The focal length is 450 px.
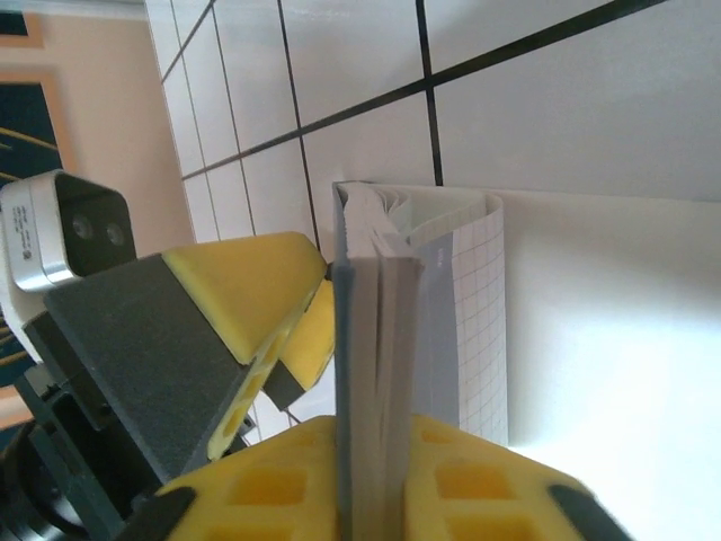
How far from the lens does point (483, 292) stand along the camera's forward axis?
0.433 feet

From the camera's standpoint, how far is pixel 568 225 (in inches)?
4.60

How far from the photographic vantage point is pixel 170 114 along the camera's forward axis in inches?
18.26

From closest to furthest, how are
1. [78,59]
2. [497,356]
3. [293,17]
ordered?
[497,356], [293,17], [78,59]

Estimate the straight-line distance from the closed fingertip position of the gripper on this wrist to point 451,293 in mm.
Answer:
49

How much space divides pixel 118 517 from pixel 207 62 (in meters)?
0.313

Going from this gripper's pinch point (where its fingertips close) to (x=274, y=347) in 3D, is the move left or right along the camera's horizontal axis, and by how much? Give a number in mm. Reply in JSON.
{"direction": "left", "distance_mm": 25}

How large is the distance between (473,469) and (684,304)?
66mm

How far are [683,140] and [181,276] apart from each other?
0.375 feet

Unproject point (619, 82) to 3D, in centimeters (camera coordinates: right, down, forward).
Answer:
(5.8, -4.3, 9.8)

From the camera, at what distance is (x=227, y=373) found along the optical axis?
103 millimetres

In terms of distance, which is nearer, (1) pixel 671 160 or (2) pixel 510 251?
(1) pixel 671 160

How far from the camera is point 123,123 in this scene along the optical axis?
49.5 cm

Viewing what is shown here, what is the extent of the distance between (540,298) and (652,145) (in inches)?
1.96

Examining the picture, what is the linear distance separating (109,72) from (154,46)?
0.236ft

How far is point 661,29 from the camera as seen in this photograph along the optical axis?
90 millimetres

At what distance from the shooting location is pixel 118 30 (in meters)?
0.483

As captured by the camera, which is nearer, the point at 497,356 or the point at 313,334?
the point at 497,356

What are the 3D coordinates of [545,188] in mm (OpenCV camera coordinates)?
(50, -23, 120)

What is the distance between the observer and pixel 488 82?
127 millimetres

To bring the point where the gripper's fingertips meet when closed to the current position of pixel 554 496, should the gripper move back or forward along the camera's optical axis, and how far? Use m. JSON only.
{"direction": "back", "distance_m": 0.033}

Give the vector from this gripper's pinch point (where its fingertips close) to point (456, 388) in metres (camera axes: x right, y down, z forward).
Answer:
(0.027, 0.000, 0.042)

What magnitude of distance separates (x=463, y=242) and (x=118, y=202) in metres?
0.149

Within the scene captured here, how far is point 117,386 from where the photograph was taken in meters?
0.101

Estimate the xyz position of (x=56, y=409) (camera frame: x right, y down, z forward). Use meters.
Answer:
(-0.083, 0.037, 0.121)

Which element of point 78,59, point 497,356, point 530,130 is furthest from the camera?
point 78,59

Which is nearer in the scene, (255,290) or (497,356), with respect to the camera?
(255,290)
